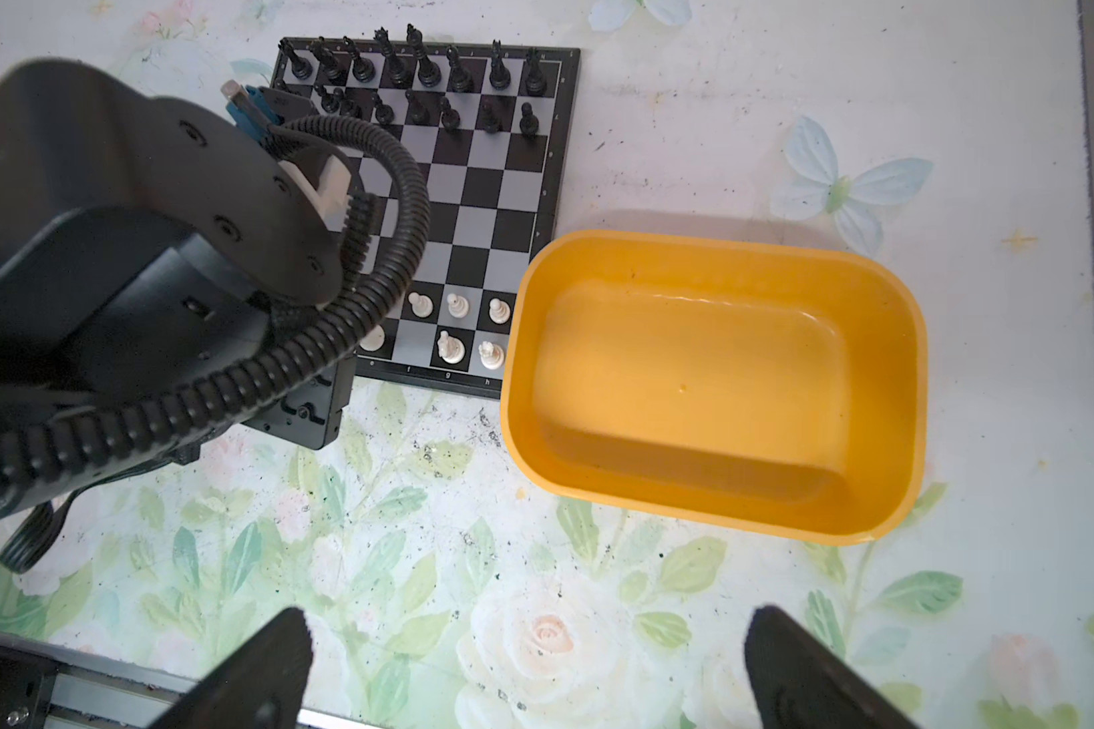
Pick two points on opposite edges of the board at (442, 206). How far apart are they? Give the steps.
Real span: about 28.4 cm
Endpoints: (417, 385), (465, 44)
Span in pixels = sqrt((465 - 417)^2 + (385 - 44)^2) = 344 px
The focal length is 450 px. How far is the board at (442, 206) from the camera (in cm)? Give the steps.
Distance from the camera = focal length * real span / span in pixels = 450 * 28.4 / 344 = 37.2 cm
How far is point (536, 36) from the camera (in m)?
0.41
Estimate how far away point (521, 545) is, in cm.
33.8
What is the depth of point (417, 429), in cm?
36.2
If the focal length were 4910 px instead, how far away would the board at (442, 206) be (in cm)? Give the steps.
Distance from the camera = focal length * real span / span in pixels = 4910 * 28.4 / 344 = 405.4 cm
